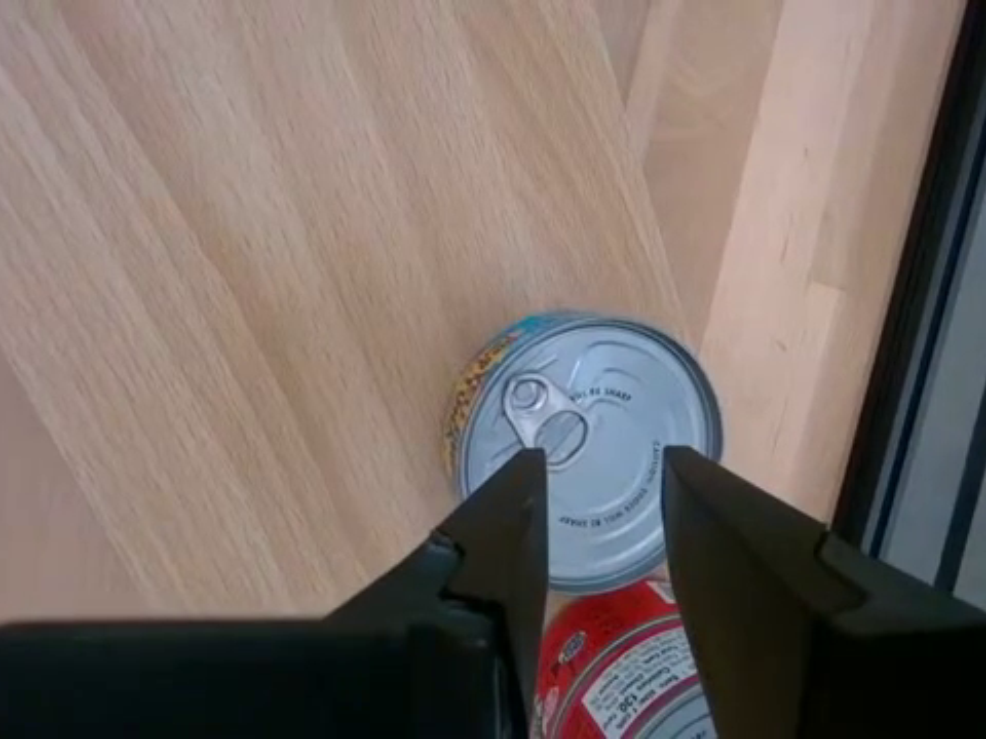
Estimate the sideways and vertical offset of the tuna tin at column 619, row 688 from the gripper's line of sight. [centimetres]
right 1.5 cm, down 10.2 cm
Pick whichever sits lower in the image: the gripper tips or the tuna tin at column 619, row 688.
the tuna tin at column 619, row 688
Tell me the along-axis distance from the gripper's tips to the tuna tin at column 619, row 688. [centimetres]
approx. 5.5 cm
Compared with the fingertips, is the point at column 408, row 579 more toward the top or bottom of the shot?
bottom
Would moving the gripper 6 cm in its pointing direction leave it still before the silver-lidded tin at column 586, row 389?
yes
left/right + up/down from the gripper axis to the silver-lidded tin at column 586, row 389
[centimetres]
right 0.5 cm, down 2.1 cm
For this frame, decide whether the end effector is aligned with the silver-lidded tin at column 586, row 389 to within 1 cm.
no
